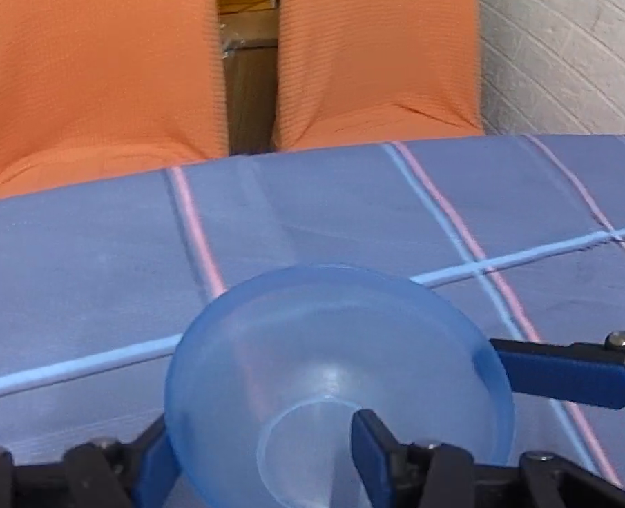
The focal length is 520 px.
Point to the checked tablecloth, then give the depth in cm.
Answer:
[32, 306], 21.8 cm

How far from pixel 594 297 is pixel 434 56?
624mm

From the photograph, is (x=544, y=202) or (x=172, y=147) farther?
(x=172, y=147)

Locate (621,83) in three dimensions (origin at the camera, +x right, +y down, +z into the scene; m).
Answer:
(0.506, -0.289, 0.702)

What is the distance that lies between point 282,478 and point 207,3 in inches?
23.33

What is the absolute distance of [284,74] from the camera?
28.06 inches

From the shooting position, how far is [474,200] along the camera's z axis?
0.333 metres

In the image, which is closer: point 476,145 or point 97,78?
point 476,145

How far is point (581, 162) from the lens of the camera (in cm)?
40.9

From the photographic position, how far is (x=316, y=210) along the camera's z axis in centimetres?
29.6

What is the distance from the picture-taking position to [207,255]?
0.849 ft

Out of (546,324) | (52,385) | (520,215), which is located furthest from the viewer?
(520,215)

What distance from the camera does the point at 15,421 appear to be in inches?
7.06

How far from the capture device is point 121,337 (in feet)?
0.715

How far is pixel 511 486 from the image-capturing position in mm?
88

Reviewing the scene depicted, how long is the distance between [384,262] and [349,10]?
56.7 cm

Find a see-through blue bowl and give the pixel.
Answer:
(330,375)

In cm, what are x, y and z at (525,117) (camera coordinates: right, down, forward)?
(41.5, -27.1, 92.0)

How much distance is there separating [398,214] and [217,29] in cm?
43.9
